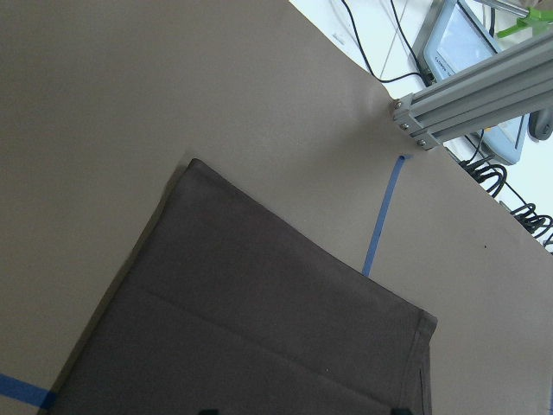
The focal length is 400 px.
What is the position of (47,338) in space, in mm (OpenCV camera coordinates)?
(-144, 81, 252)

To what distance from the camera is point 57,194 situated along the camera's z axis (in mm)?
269

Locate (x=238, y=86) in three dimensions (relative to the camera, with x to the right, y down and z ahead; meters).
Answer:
(-0.035, -0.111, 0.363)

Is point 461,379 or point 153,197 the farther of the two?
point 461,379

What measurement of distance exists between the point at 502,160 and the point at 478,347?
429mm

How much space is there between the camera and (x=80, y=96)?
0.288 m

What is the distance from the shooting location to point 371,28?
0.647 m

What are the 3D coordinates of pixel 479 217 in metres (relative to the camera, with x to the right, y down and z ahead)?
(0.274, 0.010, 0.542)

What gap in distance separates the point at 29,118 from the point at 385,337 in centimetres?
36.4

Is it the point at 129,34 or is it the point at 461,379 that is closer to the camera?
the point at 129,34

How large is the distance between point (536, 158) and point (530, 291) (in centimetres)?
44.9

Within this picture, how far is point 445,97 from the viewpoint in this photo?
415 millimetres

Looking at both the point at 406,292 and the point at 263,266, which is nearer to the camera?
the point at 263,266

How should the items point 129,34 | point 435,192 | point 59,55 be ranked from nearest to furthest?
1. point 59,55
2. point 129,34
3. point 435,192

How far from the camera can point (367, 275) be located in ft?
1.347

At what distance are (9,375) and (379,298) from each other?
318mm

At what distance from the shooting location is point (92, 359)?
0.262m

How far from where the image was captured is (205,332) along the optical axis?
0.307m

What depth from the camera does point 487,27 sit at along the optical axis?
0.860 m

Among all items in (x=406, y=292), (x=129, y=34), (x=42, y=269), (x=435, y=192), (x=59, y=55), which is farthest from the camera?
(x=435, y=192)

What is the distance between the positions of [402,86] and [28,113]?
56.1 cm

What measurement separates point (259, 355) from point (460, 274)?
0.969ft

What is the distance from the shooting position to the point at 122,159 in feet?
0.973
